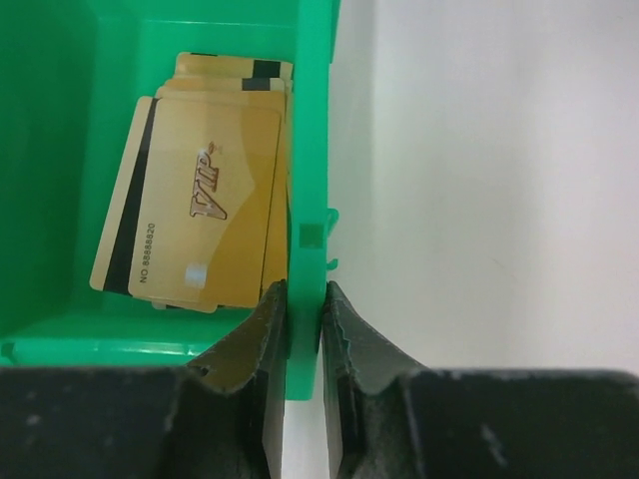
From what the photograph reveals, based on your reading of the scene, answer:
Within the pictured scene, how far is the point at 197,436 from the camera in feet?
0.108

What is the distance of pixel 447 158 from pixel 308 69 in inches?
3.84

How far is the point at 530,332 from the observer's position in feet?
0.640

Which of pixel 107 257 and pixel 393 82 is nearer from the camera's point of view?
pixel 107 257

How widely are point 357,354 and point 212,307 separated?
97 mm

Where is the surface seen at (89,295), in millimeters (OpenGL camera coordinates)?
(-101, -25, -185)

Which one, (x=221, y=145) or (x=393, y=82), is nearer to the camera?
(x=221, y=145)

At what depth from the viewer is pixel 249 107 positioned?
0.599 feet

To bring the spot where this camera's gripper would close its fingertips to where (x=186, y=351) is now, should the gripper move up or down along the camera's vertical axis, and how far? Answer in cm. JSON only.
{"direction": "down", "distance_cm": 2.1}

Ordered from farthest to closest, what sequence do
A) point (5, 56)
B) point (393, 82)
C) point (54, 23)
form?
point (393, 82) → point (54, 23) → point (5, 56)

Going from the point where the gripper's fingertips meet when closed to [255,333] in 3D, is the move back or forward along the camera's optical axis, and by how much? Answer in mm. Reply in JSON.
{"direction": "back", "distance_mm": 53}

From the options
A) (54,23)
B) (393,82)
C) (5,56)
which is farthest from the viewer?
(393,82)

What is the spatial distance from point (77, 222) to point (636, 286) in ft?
0.840

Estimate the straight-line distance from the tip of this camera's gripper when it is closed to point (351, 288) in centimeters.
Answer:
5.0

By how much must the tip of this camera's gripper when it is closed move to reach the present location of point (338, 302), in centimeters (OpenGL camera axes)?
(1.0, 0.0, 3.0)

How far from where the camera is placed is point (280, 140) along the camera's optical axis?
0.589ft

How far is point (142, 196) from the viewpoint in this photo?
17.6cm

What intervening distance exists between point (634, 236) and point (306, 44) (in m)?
0.177

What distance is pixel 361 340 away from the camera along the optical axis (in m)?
0.092

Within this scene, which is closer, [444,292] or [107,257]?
[107,257]

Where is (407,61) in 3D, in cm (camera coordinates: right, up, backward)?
(4.3, 8.7, -21.1)

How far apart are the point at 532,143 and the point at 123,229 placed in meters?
0.189

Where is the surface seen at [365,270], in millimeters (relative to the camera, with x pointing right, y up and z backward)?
(21, -14, -196)

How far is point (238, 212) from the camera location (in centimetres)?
17.3

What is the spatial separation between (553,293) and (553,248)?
21 millimetres

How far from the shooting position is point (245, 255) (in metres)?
0.171

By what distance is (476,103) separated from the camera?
0.686 ft
